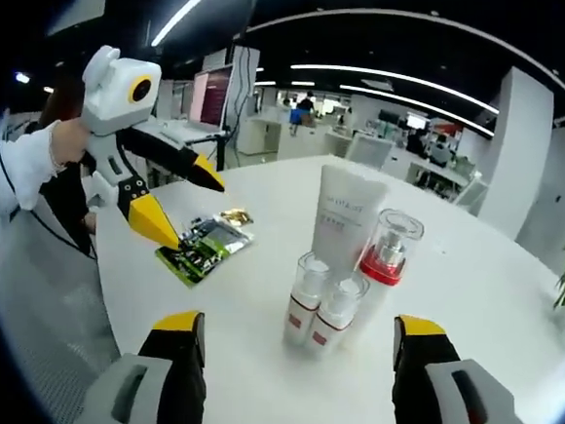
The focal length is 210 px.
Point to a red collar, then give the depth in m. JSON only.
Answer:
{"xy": [380, 271], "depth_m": 0.147}

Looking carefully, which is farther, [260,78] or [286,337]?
[260,78]

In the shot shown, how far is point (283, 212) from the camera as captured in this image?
485 millimetres

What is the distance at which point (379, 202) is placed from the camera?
0.15 m

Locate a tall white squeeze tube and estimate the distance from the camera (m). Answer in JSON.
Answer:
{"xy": [343, 222], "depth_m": 0.169}

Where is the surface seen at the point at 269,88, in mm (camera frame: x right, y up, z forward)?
(-412, 3336, 4844)

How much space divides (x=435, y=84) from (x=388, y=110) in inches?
58.72

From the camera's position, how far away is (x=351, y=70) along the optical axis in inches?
158.20

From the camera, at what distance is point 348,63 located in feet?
12.36

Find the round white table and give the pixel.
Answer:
(482, 271)

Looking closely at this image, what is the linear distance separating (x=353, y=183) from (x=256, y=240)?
0.26 m

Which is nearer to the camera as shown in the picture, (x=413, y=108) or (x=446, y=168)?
(x=446, y=168)

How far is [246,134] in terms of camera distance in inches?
144.94

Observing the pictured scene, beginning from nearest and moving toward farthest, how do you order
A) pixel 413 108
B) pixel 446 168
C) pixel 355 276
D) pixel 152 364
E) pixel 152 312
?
1. pixel 152 364
2. pixel 355 276
3. pixel 152 312
4. pixel 446 168
5. pixel 413 108

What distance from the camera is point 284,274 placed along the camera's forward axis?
309mm

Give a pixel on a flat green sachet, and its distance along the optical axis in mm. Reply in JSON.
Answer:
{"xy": [203, 247], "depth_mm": 341}

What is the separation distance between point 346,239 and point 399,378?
0.13m

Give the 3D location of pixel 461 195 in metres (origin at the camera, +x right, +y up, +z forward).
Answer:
(1.504, 0.165, 1.260)

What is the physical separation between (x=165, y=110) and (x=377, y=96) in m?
5.19

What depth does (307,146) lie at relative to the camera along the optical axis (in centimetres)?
283.0

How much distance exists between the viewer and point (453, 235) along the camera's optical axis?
48.9 cm
